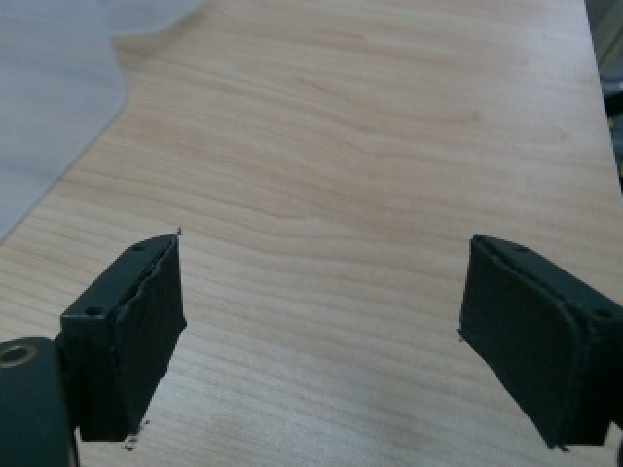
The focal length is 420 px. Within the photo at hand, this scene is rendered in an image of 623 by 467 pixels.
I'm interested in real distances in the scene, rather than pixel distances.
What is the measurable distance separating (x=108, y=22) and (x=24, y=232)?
0.179 meters

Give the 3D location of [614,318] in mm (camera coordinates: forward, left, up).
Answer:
(67, -46, -13)

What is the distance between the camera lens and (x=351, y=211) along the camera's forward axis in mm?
181

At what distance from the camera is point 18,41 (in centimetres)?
25.7

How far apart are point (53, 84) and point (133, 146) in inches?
3.07

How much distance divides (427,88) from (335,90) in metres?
0.051

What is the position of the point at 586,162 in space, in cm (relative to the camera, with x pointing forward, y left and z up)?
(20.6, -12.9, 3.4)

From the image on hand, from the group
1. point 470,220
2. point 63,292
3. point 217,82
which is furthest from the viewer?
point 217,82

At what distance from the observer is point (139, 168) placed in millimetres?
192

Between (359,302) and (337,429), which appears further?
(359,302)

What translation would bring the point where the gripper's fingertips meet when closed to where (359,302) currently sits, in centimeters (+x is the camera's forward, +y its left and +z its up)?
(4.3, -1.5, -1.9)

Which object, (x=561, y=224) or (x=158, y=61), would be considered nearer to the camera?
(x=561, y=224)

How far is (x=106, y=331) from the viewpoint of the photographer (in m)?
0.063

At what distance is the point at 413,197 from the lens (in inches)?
7.38

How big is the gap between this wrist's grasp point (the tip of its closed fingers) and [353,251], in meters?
0.058

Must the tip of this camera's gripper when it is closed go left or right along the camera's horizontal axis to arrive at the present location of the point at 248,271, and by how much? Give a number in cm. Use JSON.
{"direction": "left", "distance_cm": 2.6}

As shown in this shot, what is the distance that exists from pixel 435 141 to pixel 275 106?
84 millimetres

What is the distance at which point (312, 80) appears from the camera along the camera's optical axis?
0.783ft

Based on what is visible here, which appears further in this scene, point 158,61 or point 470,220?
point 158,61

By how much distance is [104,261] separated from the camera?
16.0cm

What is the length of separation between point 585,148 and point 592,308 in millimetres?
175

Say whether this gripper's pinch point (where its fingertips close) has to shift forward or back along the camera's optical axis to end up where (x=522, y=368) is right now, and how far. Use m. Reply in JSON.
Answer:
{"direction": "back", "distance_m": 0.032}

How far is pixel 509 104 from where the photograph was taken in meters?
0.232

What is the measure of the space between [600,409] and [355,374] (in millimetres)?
77

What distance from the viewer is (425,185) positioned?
19.2 cm

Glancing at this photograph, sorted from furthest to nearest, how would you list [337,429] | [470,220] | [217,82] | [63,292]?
[217,82]
[470,220]
[63,292]
[337,429]

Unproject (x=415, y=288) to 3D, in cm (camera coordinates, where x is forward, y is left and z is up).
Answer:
(16.0, -3.8, -2.1)
